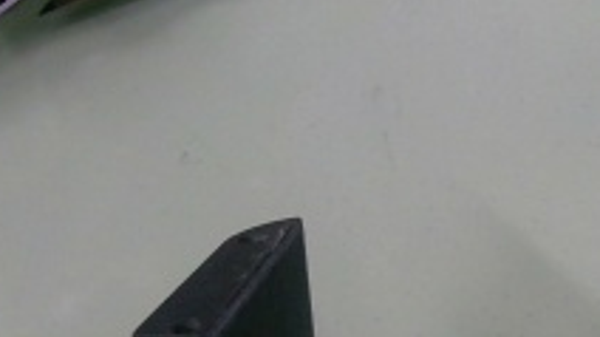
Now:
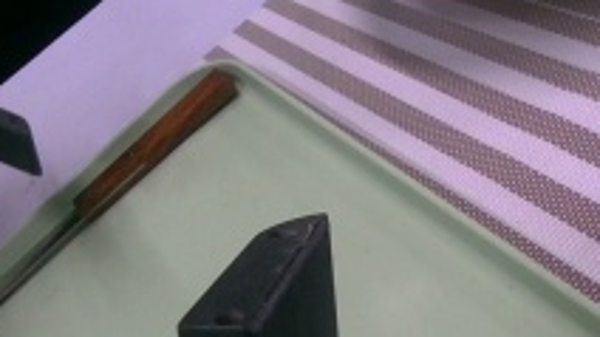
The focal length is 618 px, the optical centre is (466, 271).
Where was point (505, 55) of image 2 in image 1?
out of view
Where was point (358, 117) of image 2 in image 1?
out of view
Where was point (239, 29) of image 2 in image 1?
out of view
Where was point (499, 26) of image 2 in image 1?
out of view
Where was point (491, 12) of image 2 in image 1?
out of view
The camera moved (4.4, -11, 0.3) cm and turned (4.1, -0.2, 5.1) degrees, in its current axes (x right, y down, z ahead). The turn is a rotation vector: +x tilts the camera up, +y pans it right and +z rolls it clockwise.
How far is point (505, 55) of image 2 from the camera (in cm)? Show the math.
Same point in image 1: out of view, so can't triangulate
Depth ≈ 25.2 cm
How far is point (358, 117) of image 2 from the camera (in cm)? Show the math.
Same point in image 1: out of view, so can't triangulate
Depth ≈ 26.8 cm
